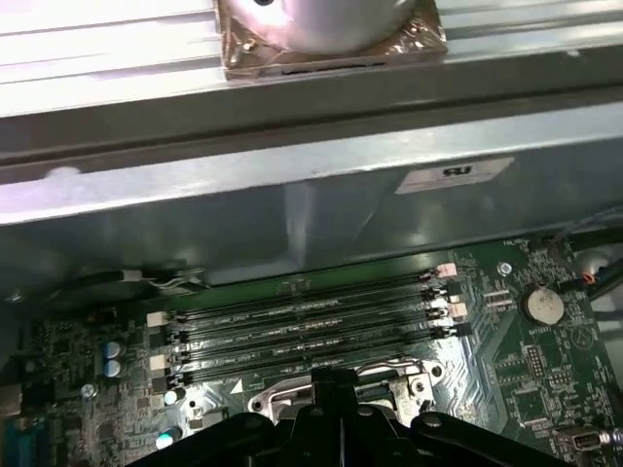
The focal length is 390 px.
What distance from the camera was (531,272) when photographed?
218 millimetres

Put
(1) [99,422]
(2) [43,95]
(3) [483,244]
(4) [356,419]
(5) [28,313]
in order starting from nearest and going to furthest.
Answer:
(4) [356,419] < (5) [28,313] < (1) [99,422] < (3) [483,244] < (2) [43,95]

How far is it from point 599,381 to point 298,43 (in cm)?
27.2

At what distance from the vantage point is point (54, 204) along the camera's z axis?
0.208 feet

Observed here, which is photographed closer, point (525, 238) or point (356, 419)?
point (356, 419)

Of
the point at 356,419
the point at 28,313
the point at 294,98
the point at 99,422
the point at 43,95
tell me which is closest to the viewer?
the point at 294,98

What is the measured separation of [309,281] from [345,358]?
4.5 cm

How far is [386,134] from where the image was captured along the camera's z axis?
2.69 inches

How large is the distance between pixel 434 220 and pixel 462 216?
0.01m

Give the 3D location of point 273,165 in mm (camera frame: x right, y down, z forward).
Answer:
(-7, -12, 66)

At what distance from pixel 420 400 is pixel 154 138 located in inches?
7.13

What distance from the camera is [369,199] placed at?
0.12m

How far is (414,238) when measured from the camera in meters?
0.18

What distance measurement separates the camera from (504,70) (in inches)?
2.81

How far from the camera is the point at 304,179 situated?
0.07 m

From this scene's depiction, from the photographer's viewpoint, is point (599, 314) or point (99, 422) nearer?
point (99, 422)

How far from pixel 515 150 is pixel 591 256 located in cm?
21.7

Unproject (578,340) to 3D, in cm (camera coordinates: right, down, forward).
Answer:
(14.8, 5.6, 21.0)

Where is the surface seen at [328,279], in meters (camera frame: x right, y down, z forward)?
(0.009, 0.023, 0.212)

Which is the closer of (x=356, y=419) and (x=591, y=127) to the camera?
(x=591, y=127)

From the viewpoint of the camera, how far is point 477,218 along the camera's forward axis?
166 millimetres

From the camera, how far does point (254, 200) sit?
11.5 centimetres

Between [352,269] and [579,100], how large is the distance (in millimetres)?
150
